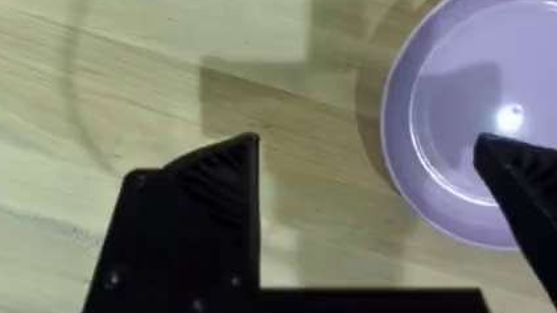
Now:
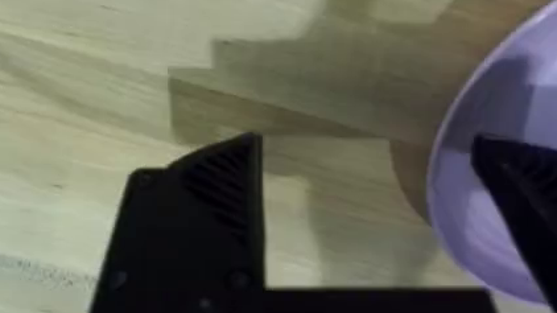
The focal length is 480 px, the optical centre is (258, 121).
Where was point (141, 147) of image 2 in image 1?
[182, 121]
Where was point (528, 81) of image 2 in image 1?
[440, 67]
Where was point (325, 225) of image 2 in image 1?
[313, 188]
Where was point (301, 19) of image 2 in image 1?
[293, 26]
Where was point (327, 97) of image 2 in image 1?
[311, 81]
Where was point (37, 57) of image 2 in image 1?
[120, 53]
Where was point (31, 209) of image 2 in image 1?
[93, 177]
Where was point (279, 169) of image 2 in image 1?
[278, 139]
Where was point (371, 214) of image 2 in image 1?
[347, 178]
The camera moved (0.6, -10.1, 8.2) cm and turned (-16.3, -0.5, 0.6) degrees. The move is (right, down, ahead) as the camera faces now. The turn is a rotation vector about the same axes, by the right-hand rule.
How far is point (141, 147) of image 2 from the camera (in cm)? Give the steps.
In image 1: (182, 121)
Lens distortion: small
Corrected for the turn = (182, 121) rotated by (16.3, 0.5, -0.6) degrees = (183, -18)
Disparity in y = -18 - 147 = -165 px
Pixels from centre = -18 - 121 = -139 px
Depth = (focal length · move down - pixels from centre · move ahead) / disparity = (480 · (-10.1) - (-139) · 8.2) / (-165) = (-4848 - (-1139.8)) / (-165) = -3708.2 / (-165) = 22.5 cm
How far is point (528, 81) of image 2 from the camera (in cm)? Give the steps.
In image 1: (440, 67)
Lens distortion: small
Corrected for the turn = (440, 67) rotated by (16.3, 0.5, -0.6) degrees = (458, -83)
Disparity in y = -83 - 81 = -164 px
Pixels from centre = -83 - 121 = -204 px
Depth = (focal length · move down - pixels from centre · move ahead) / disparity = (480 · (-10.1) - (-204) · 8.2) / (-164) = (-4848 - (-1672.8)) / (-164) = -3175.2 / (-164) = 19.4 cm
